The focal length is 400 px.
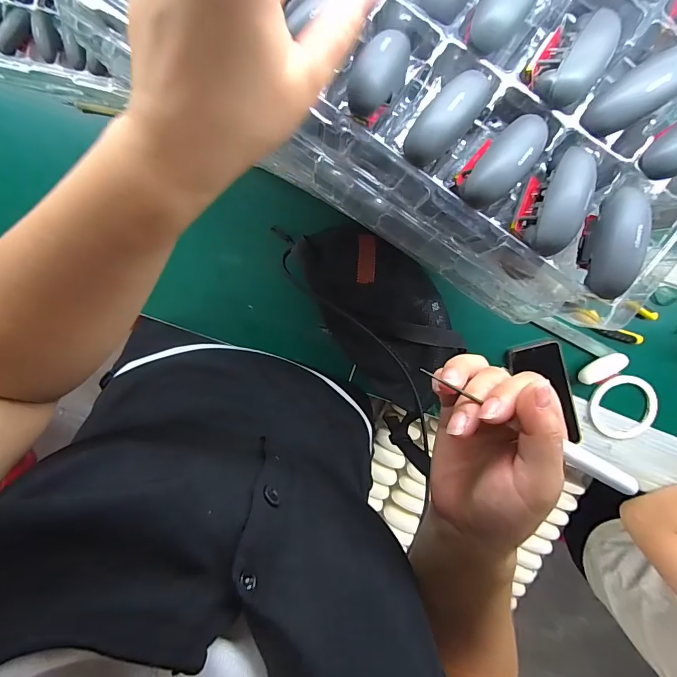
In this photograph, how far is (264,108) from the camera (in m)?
0.162

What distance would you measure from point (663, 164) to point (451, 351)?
360 mm

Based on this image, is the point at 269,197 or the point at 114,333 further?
the point at 269,197

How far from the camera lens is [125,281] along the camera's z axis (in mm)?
207

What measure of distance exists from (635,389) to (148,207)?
0.697m

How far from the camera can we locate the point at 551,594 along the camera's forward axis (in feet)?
5.503

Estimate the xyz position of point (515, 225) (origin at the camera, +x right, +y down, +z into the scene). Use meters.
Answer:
(0.110, -0.071, 0.246)

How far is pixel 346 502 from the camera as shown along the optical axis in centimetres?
27.5

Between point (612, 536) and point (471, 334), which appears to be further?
point (612, 536)

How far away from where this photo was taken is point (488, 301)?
0.304m

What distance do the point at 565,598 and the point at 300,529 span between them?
6.268 ft

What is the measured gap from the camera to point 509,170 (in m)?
0.219

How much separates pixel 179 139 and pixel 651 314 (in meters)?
0.648

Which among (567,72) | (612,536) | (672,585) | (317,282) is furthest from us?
(612,536)

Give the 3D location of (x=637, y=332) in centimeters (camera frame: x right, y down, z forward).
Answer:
(42.8, -1.2, 57.9)

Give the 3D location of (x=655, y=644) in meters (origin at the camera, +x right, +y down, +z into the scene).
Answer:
(0.506, 0.486, 0.679)

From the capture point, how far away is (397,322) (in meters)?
0.526

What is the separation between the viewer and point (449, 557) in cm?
26.5

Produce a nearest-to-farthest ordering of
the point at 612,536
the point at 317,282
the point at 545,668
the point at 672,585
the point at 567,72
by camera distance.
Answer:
the point at 567,72, the point at 317,282, the point at 672,585, the point at 612,536, the point at 545,668

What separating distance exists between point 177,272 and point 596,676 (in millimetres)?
2111

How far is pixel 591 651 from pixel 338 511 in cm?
197.1

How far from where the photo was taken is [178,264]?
56.8cm
